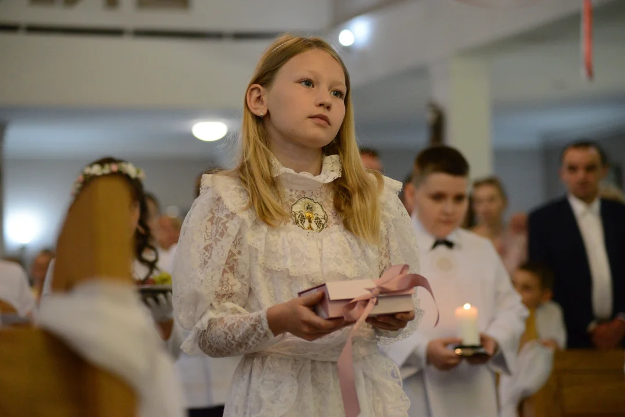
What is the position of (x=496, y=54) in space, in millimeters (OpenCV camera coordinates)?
(1975, -1658, 8562)

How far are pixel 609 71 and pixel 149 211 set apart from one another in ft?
26.3

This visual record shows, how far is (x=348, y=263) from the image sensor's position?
210cm

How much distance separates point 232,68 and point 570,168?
21.7 ft

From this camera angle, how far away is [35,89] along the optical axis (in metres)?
10.5

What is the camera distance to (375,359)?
6.95ft

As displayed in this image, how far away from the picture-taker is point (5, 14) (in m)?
10.4

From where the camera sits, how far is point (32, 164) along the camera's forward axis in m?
15.8

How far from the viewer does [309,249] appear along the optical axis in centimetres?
207

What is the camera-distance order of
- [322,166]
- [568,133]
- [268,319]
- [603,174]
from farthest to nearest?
[568,133]
[603,174]
[322,166]
[268,319]

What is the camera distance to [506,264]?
256 inches

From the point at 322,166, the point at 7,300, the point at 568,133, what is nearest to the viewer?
the point at 322,166

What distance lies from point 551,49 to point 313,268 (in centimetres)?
755

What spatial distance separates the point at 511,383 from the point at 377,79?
652cm

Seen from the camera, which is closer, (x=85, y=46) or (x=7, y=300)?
(x=7, y=300)

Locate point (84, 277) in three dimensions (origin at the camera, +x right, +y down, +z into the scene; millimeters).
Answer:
(-305, 92, 1064)

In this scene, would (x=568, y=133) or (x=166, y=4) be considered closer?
(x=166, y=4)

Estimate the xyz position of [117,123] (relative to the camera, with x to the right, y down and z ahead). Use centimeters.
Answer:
(-303, -133, 1241)

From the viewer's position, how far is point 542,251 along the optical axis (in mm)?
5262

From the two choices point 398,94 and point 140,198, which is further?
point 398,94

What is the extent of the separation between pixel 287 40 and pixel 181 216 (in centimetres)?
1363

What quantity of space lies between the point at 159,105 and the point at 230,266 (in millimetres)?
9249

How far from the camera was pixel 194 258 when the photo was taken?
2023 mm
